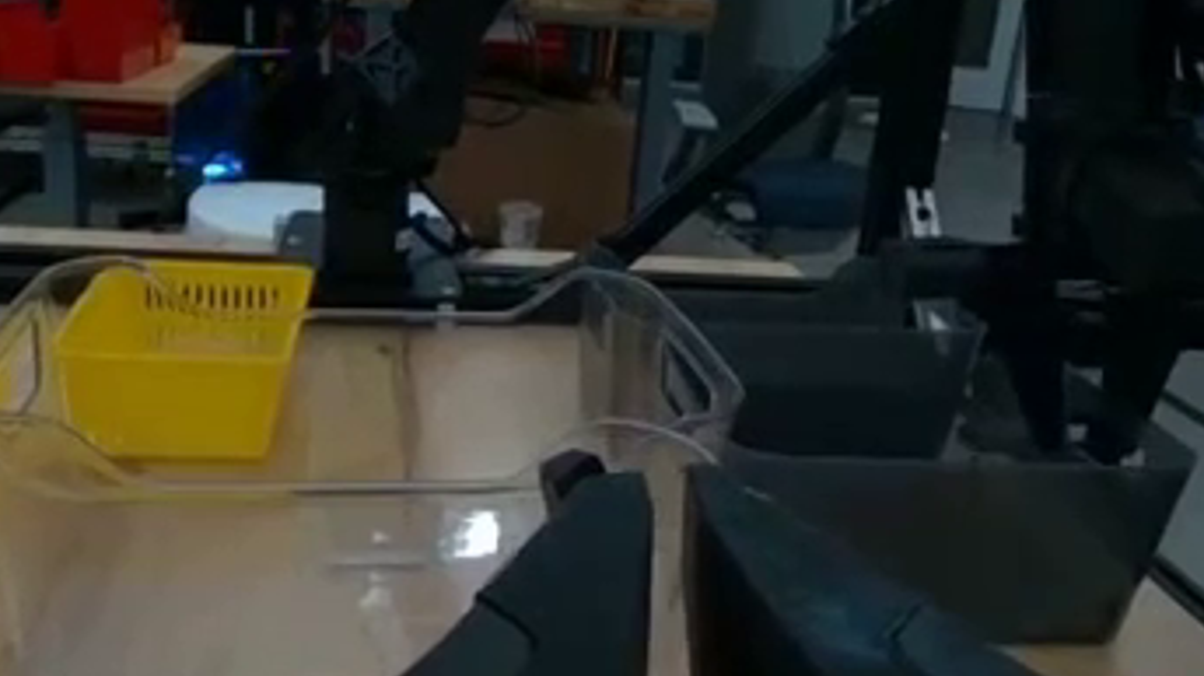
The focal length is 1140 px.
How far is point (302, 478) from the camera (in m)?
0.555
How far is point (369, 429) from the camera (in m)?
0.613
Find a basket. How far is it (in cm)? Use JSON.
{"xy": [187, 323], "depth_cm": 65.9}
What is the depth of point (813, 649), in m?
0.070
